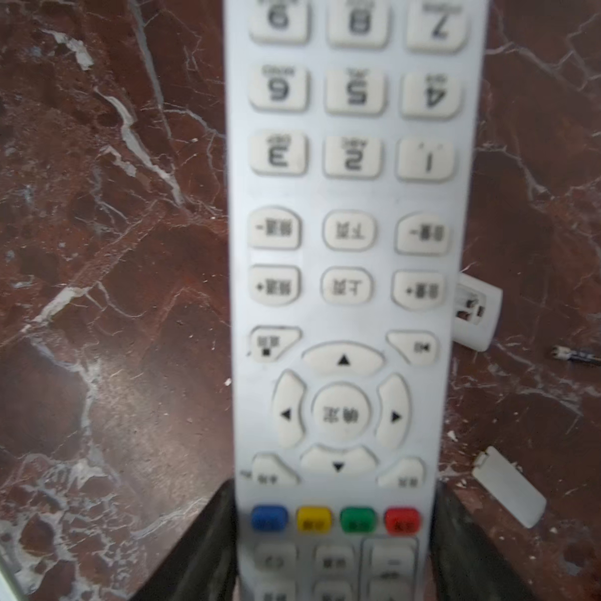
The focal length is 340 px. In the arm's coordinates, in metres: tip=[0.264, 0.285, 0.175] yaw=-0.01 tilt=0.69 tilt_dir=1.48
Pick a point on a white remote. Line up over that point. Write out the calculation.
White remote: pixel (354, 80)
Going straight down, the gripper lands at: (326, 497)
Offset right in the picture ≈ 0.003 m
Offset up in the picture ≈ 0.080 m
Picture right, in the arm's axes = (cos(yaw), sin(yaw)) = (cos(-0.01), sin(-0.01)) = (1.000, -0.010)
Picture up, in the arm's axes = (-sin(yaw), cos(yaw)) = (0.010, 1.000)
Move = offset right × picture right + offset up × picture up = 0.003 × (1.000, -0.010) + 0.080 × (0.010, 1.000) = (0.004, 0.080) m
Target = tip + move = (0.264, 0.285) + (0.004, 0.080) = (0.268, 0.365) m
Length of the move = √(0.004² + 0.080²) = 0.080 m
Lined up before the move (within 0.02 m)? 0.080 ≥ 0.02, so no
